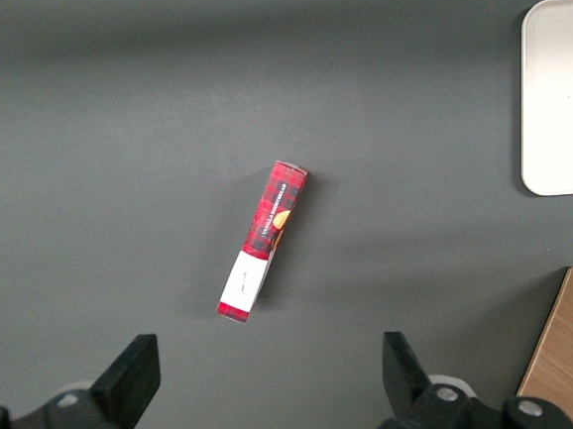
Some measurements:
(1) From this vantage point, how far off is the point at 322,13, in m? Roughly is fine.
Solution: 0.51 m
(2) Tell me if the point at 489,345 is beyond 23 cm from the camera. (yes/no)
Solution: yes
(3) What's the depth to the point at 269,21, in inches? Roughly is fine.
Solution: 20 in
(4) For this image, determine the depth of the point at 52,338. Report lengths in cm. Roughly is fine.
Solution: 60 cm
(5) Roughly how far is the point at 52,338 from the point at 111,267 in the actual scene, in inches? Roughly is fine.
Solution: 6 in
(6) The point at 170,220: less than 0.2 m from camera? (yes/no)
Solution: no
